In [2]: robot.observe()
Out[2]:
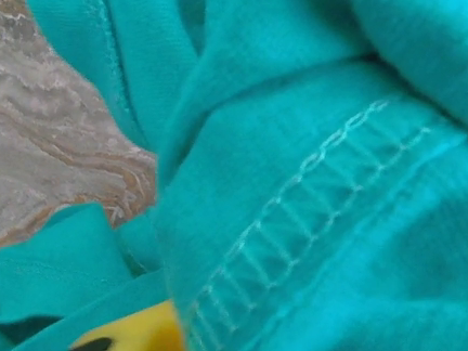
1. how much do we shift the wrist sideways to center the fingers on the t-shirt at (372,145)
1.0 cm to the right.
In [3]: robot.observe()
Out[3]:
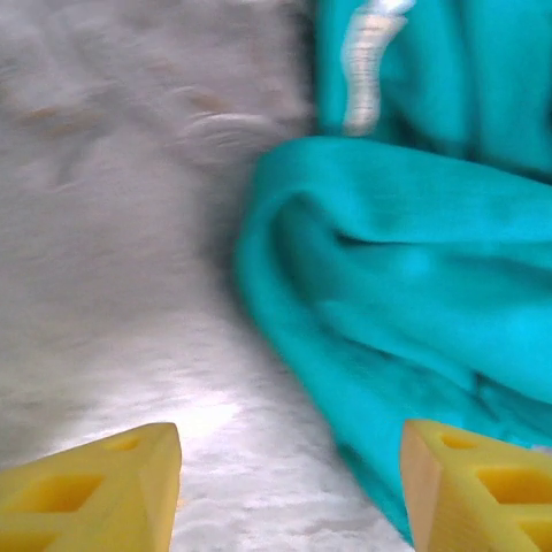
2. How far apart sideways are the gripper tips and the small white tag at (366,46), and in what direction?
2.4 cm to the right.
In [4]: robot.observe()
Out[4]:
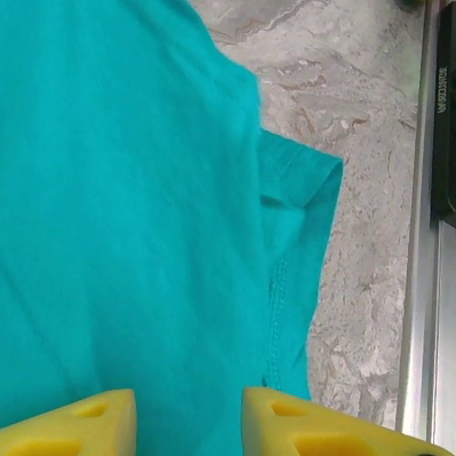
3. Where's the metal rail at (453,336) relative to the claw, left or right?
Right.
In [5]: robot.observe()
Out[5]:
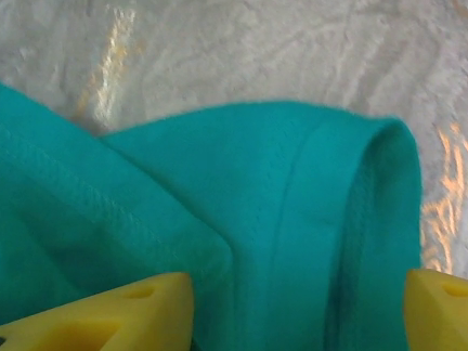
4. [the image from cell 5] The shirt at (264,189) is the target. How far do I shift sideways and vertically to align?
0.8 cm to the left and 1.2 cm up.
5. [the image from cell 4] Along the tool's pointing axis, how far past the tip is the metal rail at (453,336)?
About 12.0 cm.
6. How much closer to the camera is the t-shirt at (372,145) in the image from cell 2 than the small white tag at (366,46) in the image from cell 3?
8.6 cm.
